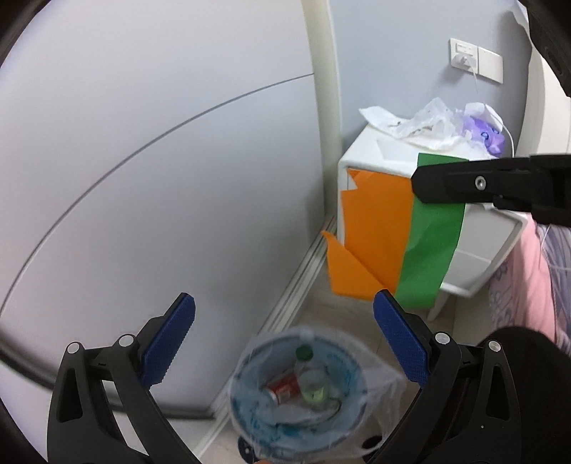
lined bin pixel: column 296, row 389
